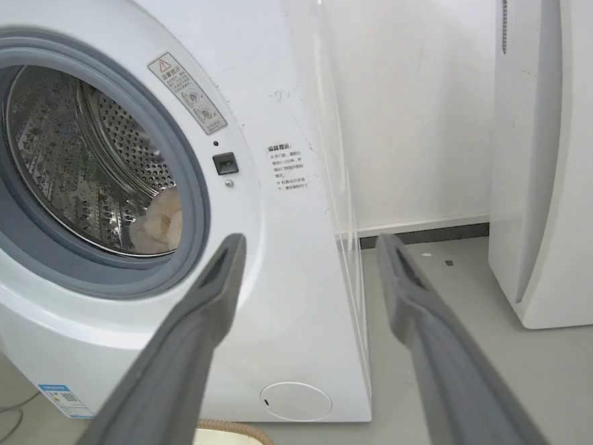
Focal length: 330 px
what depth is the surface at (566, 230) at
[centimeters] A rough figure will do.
47

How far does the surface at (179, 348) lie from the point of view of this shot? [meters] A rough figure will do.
0.07

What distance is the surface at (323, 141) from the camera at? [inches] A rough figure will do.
14

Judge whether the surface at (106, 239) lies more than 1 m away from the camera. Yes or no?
No

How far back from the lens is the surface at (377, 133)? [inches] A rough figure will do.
32

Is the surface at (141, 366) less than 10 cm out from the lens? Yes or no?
Yes

